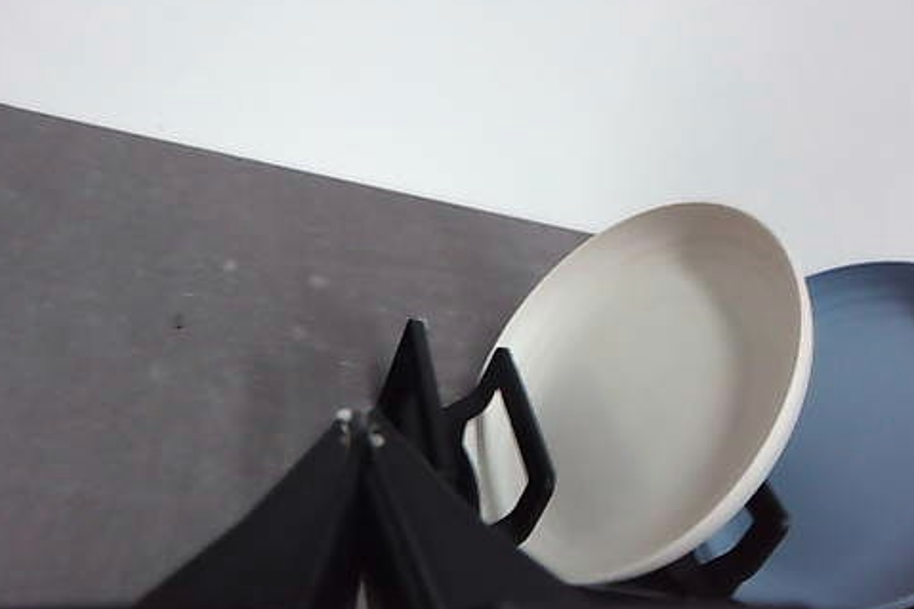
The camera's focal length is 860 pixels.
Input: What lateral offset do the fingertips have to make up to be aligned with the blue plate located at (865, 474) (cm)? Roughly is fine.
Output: Right: 25 cm
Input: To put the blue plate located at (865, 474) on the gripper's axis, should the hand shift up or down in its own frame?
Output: Down
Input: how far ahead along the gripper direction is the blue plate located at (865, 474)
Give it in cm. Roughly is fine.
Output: 26 cm
